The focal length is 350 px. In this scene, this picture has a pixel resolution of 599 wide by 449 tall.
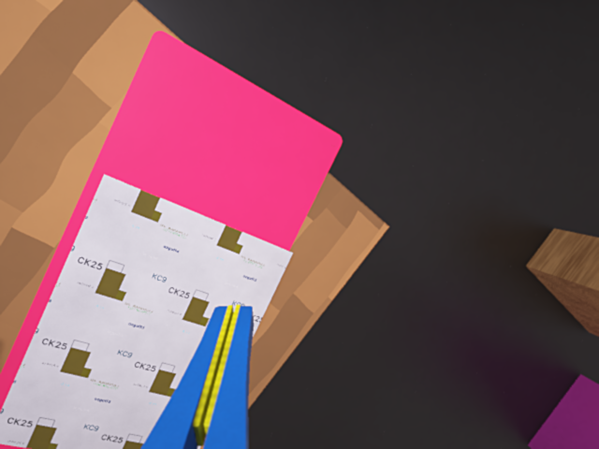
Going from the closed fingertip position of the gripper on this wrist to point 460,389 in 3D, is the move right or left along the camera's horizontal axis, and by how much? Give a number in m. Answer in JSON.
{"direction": "right", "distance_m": 0.718}

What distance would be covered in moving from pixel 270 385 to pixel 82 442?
37.39 inches

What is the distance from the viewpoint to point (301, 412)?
131.7 centimetres

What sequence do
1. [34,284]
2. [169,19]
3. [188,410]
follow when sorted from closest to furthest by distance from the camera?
[188,410], [34,284], [169,19]

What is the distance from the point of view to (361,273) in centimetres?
127.5

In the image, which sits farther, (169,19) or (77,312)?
(169,19)

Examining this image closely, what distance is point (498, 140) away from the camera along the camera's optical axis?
133.1cm

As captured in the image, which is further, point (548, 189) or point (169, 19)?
point (548, 189)

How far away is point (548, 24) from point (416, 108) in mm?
624

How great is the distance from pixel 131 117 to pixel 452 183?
1222mm

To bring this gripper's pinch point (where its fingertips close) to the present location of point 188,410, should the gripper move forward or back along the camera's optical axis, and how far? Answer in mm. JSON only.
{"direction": "back", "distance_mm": 35}

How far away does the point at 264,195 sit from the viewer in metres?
0.385

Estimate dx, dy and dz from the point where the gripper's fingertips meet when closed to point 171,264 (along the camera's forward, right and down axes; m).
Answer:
(0.264, -0.116, 0.015)

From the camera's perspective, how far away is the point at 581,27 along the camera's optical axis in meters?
1.340

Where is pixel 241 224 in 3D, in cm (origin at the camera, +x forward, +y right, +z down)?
(38.4, -6.4, 0.1)

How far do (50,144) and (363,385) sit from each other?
1.356 m

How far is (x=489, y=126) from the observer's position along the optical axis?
1308 mm

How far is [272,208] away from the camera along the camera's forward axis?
390mm

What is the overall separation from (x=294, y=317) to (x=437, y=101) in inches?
42.84

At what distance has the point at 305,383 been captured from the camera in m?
1.297

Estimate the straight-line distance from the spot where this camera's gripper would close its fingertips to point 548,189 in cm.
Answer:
171.3

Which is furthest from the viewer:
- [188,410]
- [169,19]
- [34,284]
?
[169,19]

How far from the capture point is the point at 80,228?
1.117ft

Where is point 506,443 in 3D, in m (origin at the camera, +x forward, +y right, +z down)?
(1.677, 0.994, 1.052)

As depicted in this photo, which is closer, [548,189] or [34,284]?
[34,284]

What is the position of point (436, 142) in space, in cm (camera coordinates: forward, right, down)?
(125.8, 49.3, -29.5)

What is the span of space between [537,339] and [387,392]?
2.541 feet
